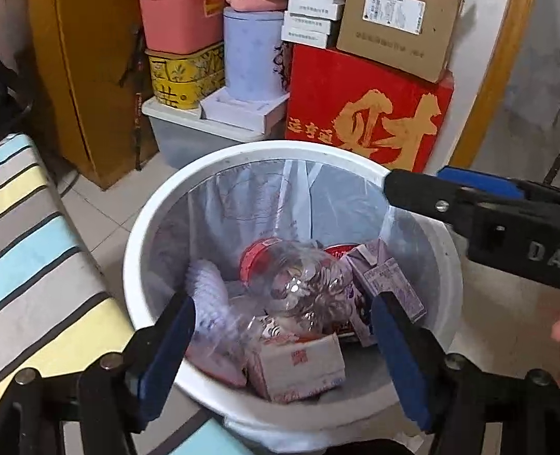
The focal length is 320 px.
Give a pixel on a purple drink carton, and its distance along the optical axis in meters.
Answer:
(391, 277), 0.218 meters

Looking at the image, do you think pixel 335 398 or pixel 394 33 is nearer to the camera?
pixel 335 398

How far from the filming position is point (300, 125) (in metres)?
0.830

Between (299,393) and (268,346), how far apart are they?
0.112 feet

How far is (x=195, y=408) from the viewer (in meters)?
0.149

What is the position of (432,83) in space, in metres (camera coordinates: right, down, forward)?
(0.332, -0.312, 0.590)

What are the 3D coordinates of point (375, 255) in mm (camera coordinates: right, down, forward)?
(69, 21, 226)

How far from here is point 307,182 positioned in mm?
312

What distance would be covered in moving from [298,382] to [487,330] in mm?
833

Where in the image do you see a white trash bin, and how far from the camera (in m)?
(147, 241), 0.213 m

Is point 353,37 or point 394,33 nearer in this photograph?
point 394,33

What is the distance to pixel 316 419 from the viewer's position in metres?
0.140

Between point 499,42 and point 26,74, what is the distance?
126.1cm

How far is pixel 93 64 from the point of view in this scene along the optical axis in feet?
2.208

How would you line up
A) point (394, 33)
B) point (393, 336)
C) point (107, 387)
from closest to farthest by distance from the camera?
point (107, 387)
point (393, 336)
point (394, 33)

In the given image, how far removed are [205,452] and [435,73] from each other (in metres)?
0.696

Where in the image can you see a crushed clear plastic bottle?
(302, 288)

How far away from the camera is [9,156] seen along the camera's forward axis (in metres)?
0.277

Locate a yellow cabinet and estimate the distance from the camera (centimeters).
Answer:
[105,13], 60.8 centimeters

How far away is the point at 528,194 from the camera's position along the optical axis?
140mm

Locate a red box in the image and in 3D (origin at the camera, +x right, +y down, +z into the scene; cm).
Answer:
(365, 116), at (20.7, -26.8, 72.7)

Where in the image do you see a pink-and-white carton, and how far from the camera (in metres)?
(297,368), 0.175 metres

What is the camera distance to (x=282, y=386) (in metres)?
0.169
